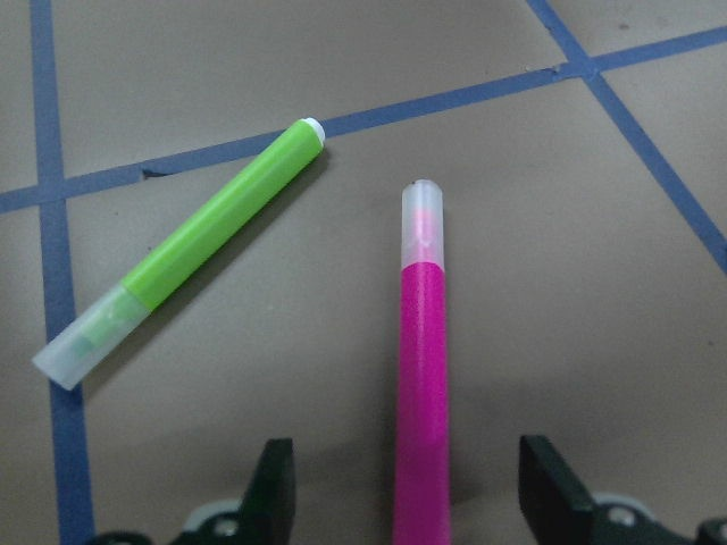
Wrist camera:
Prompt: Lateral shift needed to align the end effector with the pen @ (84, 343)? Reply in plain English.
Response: Centering the tool tip on the pen @ (84, 343) calls for a sideways translation of 10.3 cm to the left.

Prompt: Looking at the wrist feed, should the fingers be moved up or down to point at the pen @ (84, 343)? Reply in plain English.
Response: For pointing at the pen @ (84, 343), the required shift in the wrist image is up.

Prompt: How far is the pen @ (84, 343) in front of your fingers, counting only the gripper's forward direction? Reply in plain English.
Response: Looking down the gripper's axis, the fingertips are behind the pen @ (84, 343) by 1.4 cm.

